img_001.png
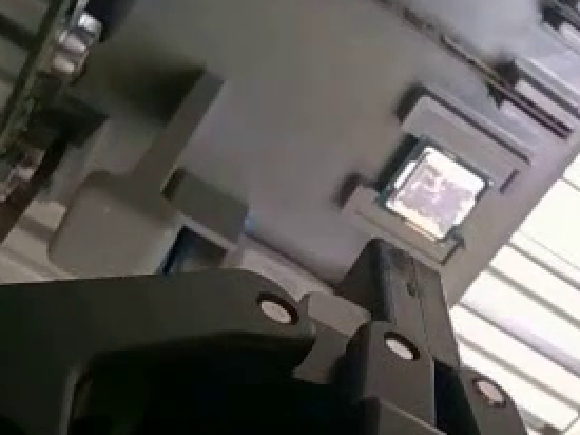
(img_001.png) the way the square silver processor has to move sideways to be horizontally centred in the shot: left.
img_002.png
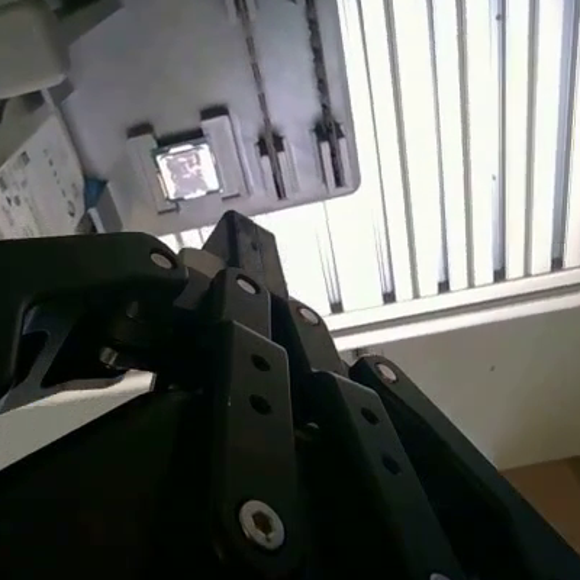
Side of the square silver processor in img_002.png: left.
